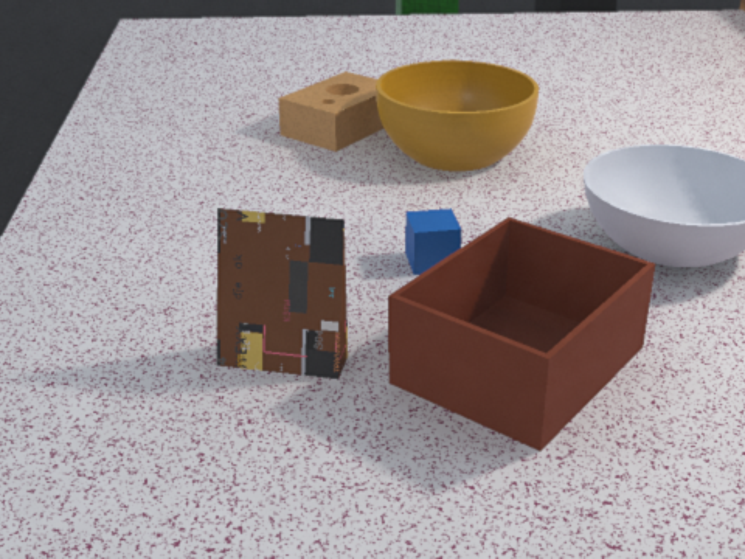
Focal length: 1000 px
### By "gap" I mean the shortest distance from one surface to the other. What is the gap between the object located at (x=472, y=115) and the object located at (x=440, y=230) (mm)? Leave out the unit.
124

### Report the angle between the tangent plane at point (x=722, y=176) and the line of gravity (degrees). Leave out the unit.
21

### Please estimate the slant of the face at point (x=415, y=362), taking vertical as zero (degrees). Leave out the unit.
0

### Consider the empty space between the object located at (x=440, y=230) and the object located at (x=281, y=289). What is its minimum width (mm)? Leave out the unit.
120

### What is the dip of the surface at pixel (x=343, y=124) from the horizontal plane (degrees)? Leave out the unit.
90

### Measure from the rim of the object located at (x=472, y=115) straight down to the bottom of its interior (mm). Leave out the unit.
67

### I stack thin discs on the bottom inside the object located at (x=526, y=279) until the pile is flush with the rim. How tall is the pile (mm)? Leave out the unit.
62

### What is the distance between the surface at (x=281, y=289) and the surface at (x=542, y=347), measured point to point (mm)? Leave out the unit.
180

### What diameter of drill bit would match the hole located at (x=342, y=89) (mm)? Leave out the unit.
35

